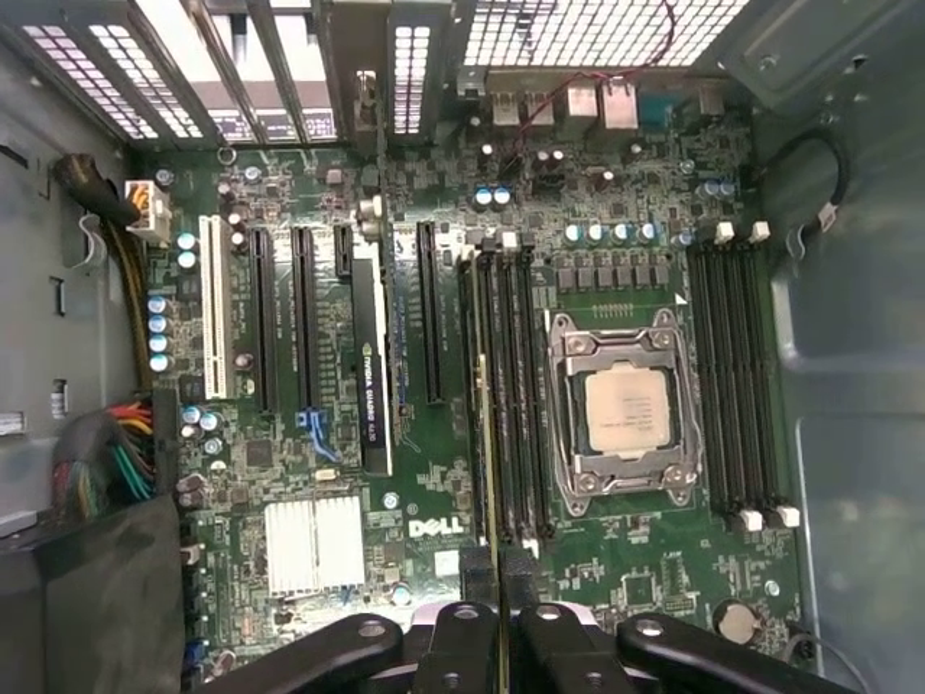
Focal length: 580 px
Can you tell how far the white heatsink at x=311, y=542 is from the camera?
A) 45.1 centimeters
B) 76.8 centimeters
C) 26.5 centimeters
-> C
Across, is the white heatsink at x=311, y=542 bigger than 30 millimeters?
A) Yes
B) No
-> A
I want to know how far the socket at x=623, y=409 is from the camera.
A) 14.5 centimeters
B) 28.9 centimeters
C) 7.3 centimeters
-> B
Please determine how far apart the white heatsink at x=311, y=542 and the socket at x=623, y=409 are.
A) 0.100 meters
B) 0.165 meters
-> B
